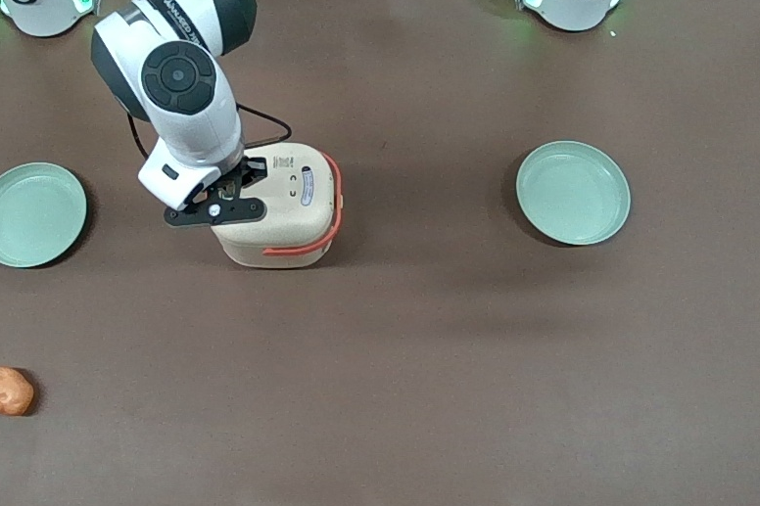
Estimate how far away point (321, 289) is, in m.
1.10
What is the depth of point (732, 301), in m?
1.08
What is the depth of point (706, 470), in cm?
99.0
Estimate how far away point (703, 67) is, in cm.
124.5
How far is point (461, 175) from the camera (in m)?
1.17
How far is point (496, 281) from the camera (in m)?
1.10
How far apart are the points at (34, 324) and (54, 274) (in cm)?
9.1
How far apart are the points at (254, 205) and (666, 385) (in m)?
0.75
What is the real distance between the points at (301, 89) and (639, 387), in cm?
78.1
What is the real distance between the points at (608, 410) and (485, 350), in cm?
20.8
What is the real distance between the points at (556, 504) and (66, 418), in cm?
77.5
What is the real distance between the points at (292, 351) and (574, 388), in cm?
45.6
